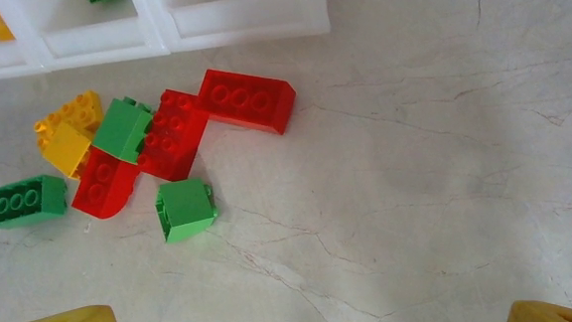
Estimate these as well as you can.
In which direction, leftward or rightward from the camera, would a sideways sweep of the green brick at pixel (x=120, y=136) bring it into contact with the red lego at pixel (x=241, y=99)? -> rightward
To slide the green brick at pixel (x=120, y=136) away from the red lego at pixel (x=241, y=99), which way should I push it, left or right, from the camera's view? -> left
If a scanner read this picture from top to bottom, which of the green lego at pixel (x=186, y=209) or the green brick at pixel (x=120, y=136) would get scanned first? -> the green brick
